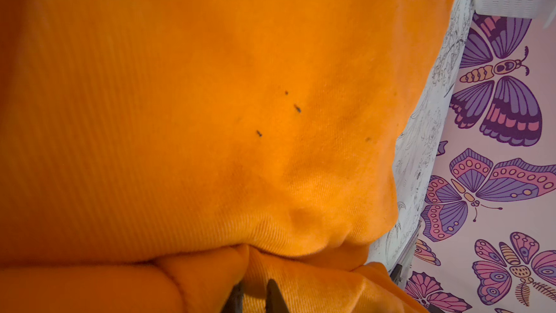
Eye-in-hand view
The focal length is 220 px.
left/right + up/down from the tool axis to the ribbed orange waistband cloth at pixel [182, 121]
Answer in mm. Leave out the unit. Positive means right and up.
(-23, 70)
